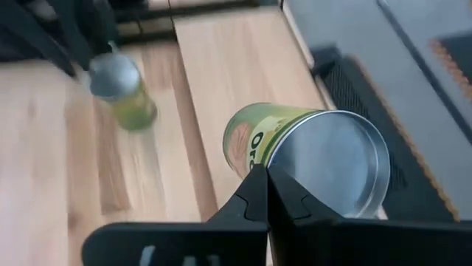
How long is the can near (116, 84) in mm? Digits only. 114
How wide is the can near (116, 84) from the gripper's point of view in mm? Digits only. 51
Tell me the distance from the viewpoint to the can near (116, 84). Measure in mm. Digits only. 289
